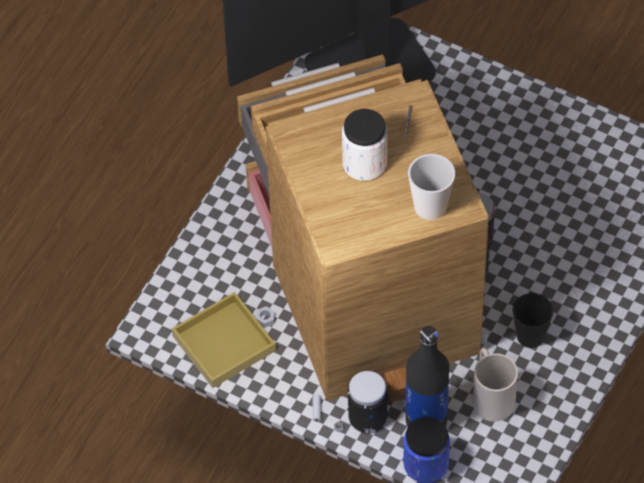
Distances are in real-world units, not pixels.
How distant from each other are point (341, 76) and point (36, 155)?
4.916 feet

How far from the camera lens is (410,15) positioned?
6.96m

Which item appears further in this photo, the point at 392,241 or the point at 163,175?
the point at 163,175

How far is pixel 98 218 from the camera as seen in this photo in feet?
21.87

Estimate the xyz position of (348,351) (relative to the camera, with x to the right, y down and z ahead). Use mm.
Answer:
(48, 195, 5311)

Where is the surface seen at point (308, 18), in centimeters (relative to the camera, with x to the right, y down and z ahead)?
(-2.5, -41.6, 558.7)

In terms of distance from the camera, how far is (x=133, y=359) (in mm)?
5499

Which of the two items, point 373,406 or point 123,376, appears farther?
point 123,376

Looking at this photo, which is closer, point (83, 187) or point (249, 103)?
point (249, 103)

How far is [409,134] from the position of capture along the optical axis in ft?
17.05

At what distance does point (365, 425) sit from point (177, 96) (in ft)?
5.47

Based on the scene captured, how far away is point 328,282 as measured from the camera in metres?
5.09

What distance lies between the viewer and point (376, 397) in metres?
5.31

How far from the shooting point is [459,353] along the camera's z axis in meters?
5.45

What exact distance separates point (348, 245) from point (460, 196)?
0.22 m

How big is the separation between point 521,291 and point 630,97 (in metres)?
1.38

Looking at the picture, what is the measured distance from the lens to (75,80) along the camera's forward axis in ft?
22.54
